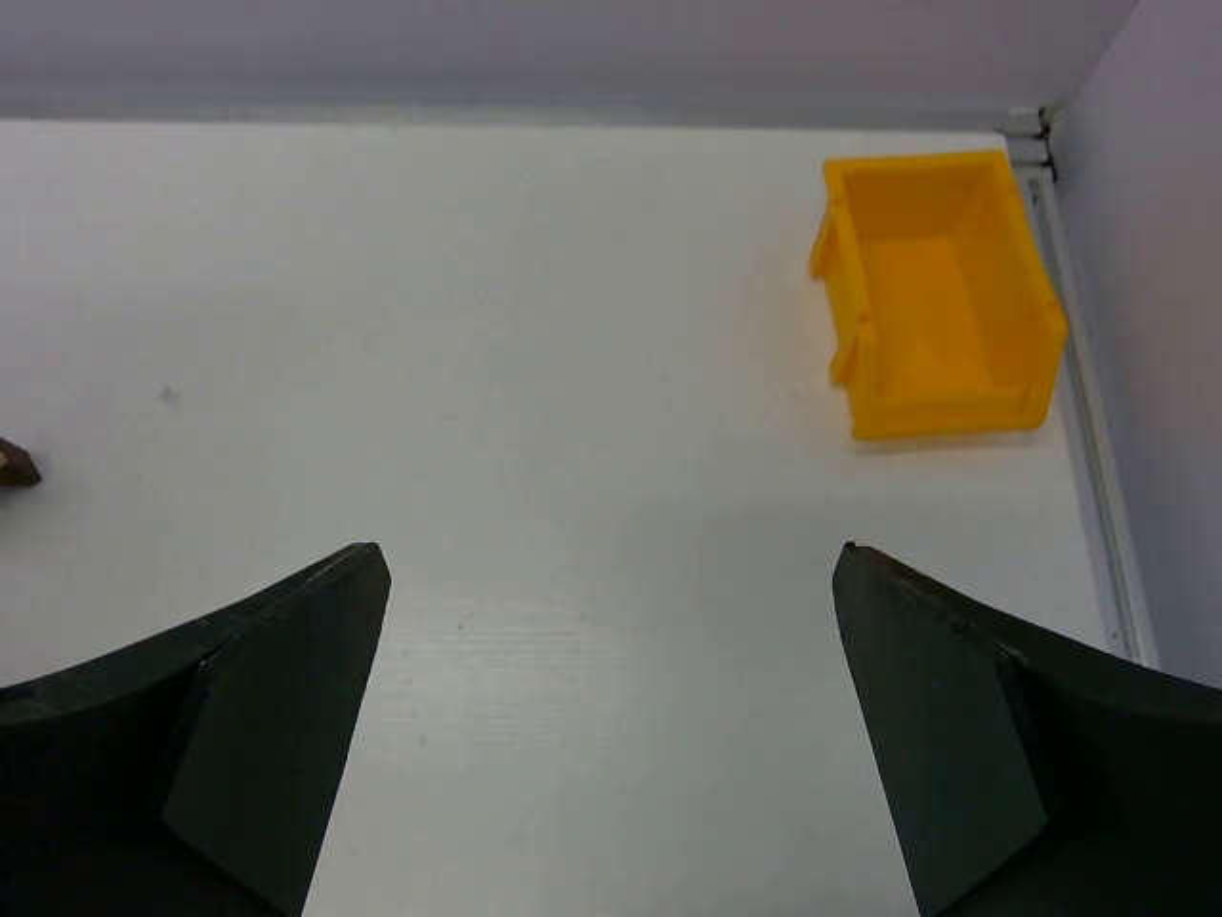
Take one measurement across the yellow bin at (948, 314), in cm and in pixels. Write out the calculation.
True size ~ 18.7 cm
Edges: (928, 157), (946, 432)
Size in pixels = sqrt((946 - 928)**2 + (432 - 157)**2) = 276 px
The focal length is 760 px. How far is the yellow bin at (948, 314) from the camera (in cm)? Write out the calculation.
Distance from the camera = focal length * true size / size in pixels = 760 * 18.7 / 276 = 51.5 cm
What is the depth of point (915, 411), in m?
0.458
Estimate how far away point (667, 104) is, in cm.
63.4
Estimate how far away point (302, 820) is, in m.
0.111
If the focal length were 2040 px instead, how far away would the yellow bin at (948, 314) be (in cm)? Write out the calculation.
Distance from the camera = focal length * true size / size in pixels = 2040 * 18.7 / 276 = 138.2 cm
